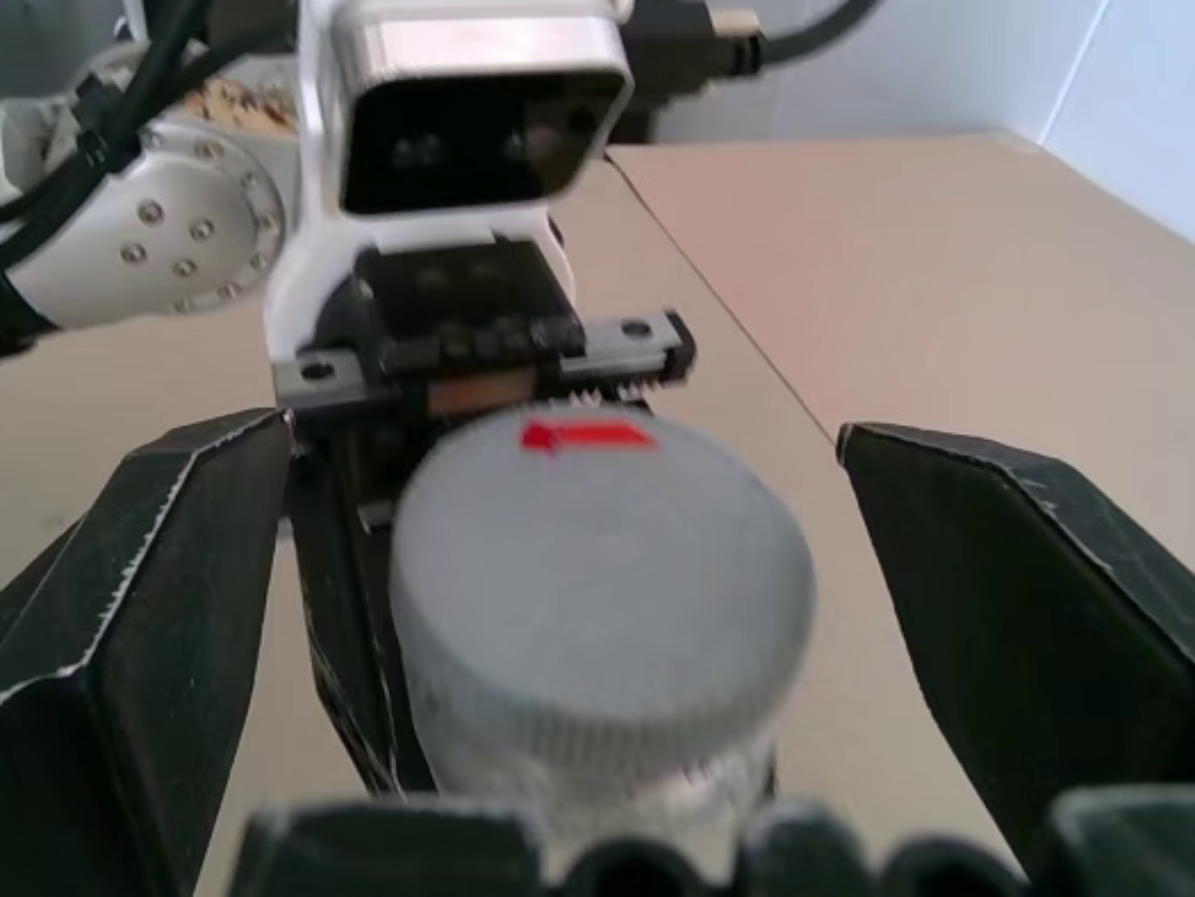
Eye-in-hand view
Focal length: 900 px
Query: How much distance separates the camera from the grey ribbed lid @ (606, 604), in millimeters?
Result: 96
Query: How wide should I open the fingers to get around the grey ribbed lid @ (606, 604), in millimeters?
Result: 47
